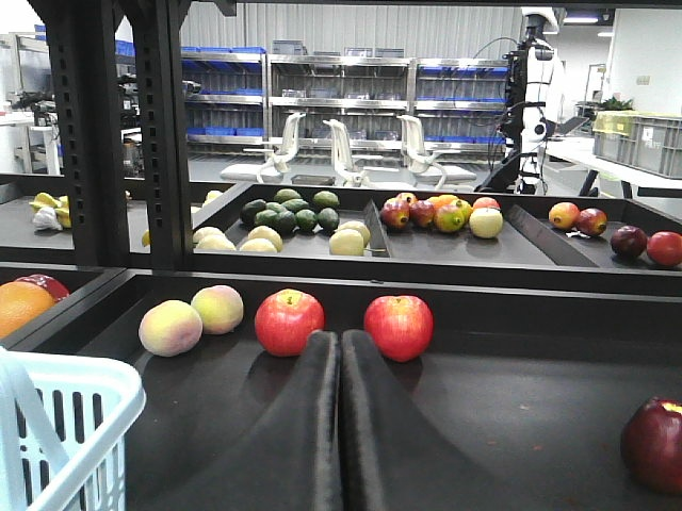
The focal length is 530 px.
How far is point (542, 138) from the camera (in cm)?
216.8
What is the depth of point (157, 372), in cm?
69.6
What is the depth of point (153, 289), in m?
0.85
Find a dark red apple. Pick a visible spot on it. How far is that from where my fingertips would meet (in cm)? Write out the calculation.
Where the fingertips would meet: at (338, 369), depth ≈ 12.0 cm
Dark red apple: at (652, 435), depth ≈ 48.6 cm
Ahead = object depth − fingertip depth = 48.6 − 12.0 = 36.6 cm
Right of the fingertips ≈ 28.7 cm
Down from the fingertips ≈ 15.1 cm
Distance = √(ahead² + right² + down²) = √(36.6² + 28.7² + 15.1²) = 48.9 cm
